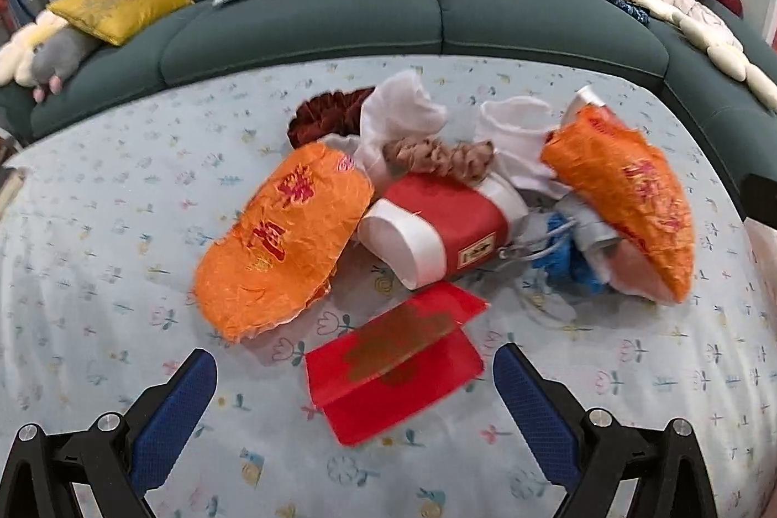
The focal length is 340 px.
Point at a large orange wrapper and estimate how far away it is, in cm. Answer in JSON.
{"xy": [275, 260], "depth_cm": 19.8}
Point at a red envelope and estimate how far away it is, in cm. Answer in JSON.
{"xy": [361, 367], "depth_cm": 14.6}
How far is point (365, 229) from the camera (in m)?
0.186
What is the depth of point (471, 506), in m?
0.130
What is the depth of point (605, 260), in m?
0.157
